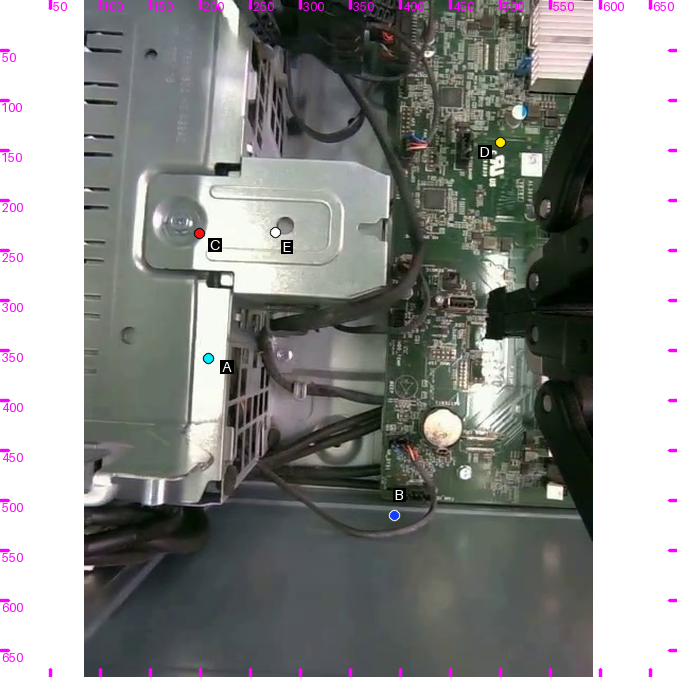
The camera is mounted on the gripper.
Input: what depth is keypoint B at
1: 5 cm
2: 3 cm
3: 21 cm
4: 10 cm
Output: 3
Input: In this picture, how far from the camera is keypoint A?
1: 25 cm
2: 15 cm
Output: 2
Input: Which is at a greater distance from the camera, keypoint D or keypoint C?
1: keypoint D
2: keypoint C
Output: 1
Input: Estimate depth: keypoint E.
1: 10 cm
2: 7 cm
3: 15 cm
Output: 3
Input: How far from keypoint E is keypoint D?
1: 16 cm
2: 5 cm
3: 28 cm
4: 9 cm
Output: 1
